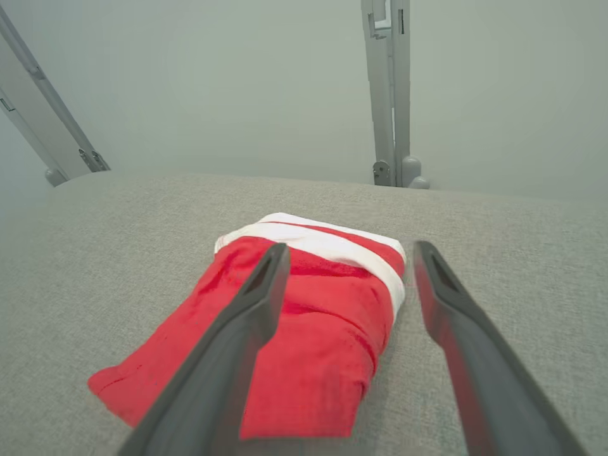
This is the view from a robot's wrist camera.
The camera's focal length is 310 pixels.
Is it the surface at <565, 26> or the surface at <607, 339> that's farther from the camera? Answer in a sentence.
Of the surface at <565, 26> and the surface at <607, 339>, the camera is farther from the surface at <565, 26>.
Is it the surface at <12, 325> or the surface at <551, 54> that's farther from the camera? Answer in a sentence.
Of the surface at <12, 325> and the surface at <551, 54>, the camera is farther from the surface at <551, 54>.
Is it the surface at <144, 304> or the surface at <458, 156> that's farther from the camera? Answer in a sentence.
Of the surface at <144, 304> and the surface at <458, 156>, the camera is farther from the surface at <458, 156>.
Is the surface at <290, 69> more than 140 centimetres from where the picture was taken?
Nope.
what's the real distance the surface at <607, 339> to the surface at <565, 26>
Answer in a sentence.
In the real scene, the surface at <607, 339> and the surface at <565, 26> are separated by 41.6 centimetres, point to point.
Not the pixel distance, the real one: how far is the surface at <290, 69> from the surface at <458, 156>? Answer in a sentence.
The distance separating the surface at <290, 69> and the surface at <458, 156> is roughly 34.1 centimetres.
